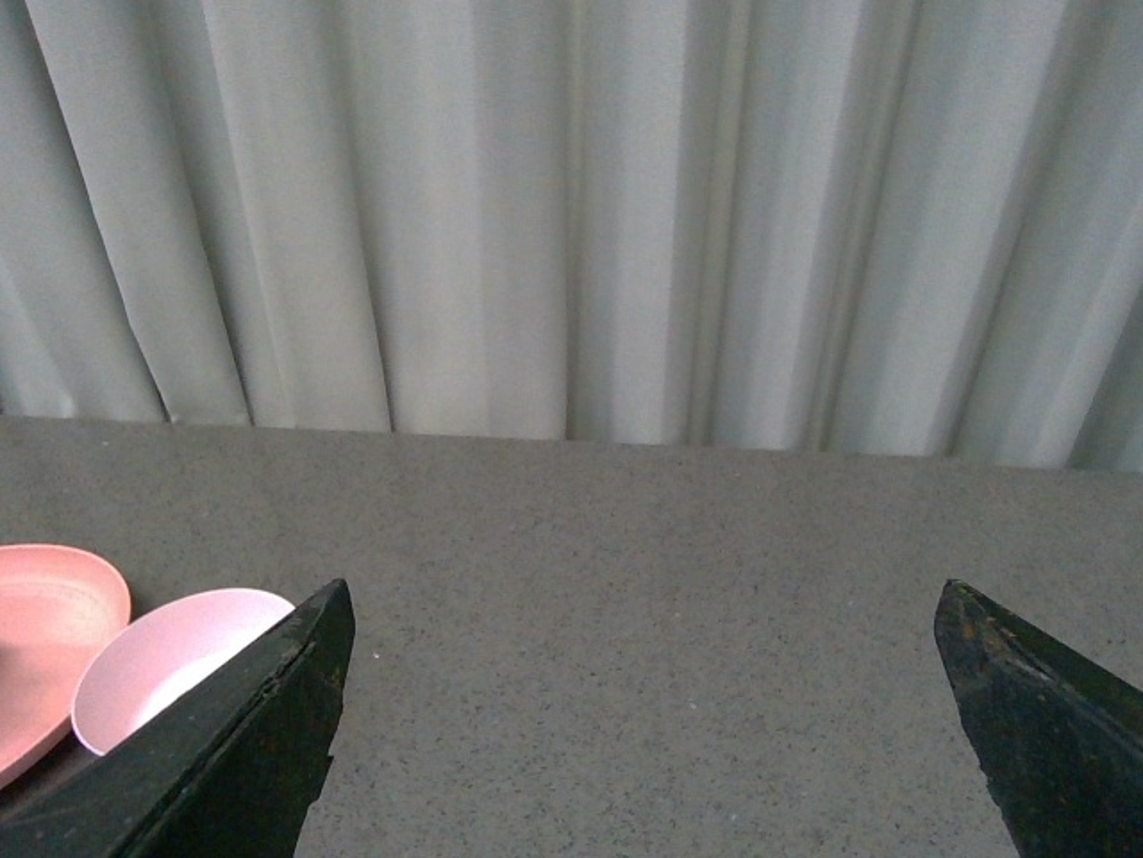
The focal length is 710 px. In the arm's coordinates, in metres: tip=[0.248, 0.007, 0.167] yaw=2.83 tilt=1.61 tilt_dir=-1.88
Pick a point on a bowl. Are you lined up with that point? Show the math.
Bowl: at (170, 653)
Where the gripper would land, going straight down: below the image
Offset right in the image ~ -0.261 m
Offset up in the image ~ 0.242 m
Image right, in the arm's axes = (cos(yaw), sin(yaw)) = (cos(2.83), sin(2.83)) = (-0.952, 0.307)
Image up, in the arm's axes = (-sin(yaw), cos(yaw)) = (-0.307, -0.952)
Move = offset right * image right + offset up * image up = -0.261 * (-0.952, 0.307) + 0.242 * (-0.307, -0.952) = (0.174, -0.311) m
Target = tip + move = (0.248, 0.007) + (0.174, -0.311) = (0.422, -0.304) m
Distance to move = sqrt(0.174**2 + (-0.311)**2) = 0.356 m
Lined up (within 0.02 m)? 0.356 >= 0.02, so no
